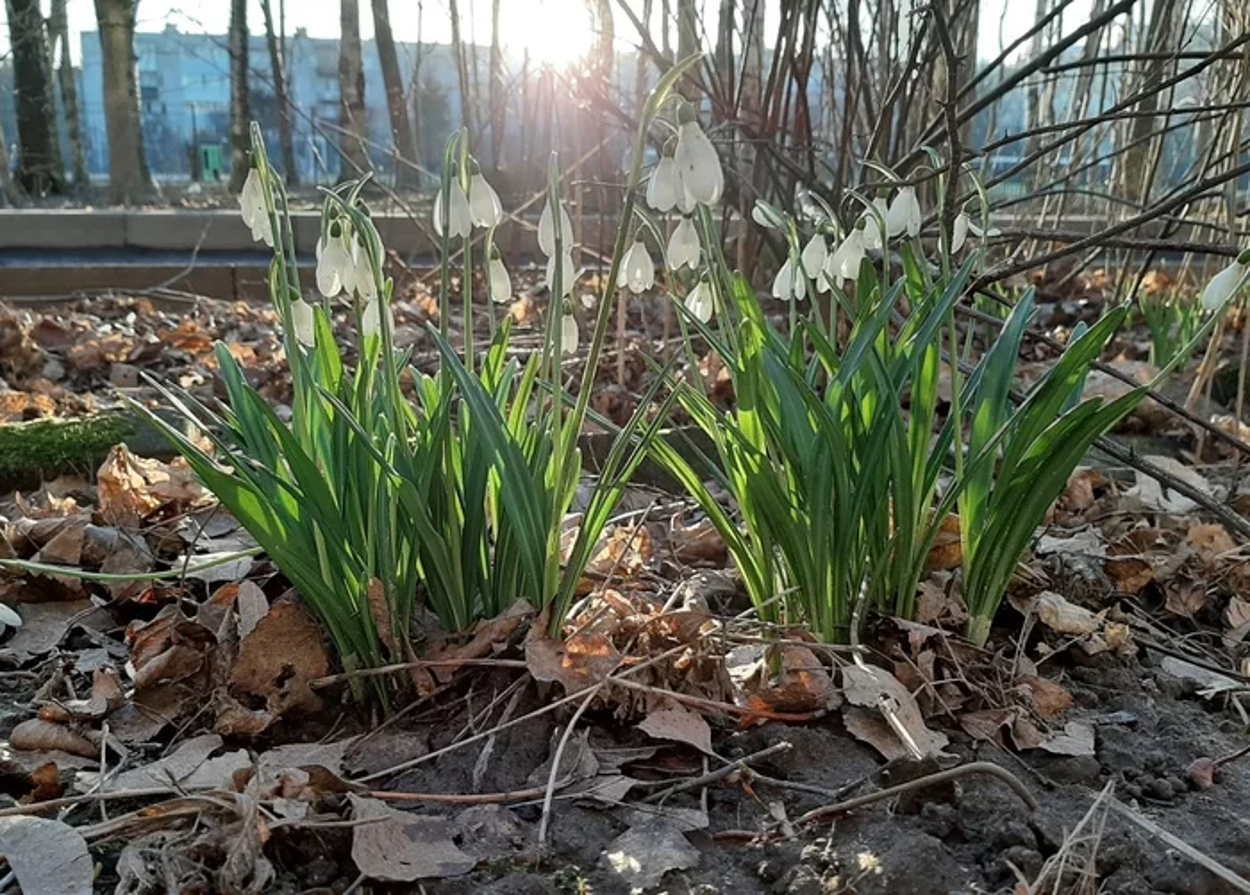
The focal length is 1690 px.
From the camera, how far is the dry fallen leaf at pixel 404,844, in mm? I'd say 512 mm.
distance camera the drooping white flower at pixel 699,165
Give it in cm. About 51.8 cm.
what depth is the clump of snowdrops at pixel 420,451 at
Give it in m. About 0.602 m from the camera.
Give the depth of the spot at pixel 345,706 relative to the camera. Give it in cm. Roughly 61.5 cm.
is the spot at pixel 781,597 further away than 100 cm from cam nope
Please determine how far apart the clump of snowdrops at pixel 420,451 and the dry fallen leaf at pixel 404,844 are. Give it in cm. Approximately 14.9 cm.
